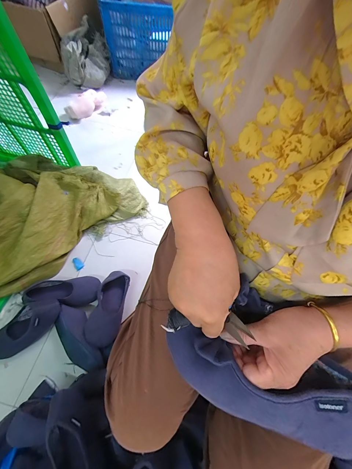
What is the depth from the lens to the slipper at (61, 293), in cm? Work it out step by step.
Edge pixels: (22, 297), (99, 288)
True span across the view ≈ 26.8 cm
Span in pixels = √((99 - 22)² + (297 - 288)²) = 78 px
Focal length ≈ 220 px
Depth = focal length · true span / span in pixels = 220 · 26.8 / 78 = 75.6 cm
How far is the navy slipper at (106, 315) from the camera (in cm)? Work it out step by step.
Edge pixels: (123, 273), (94, 346)
True span across the view ≈ 25.5 cm
Span in pixels = √((123 - 94)² + (346 - 273)²) = 79 px
Depth = focal length · true span / span in pixels = 220 · 25.5 / 79 = 71.0 cm
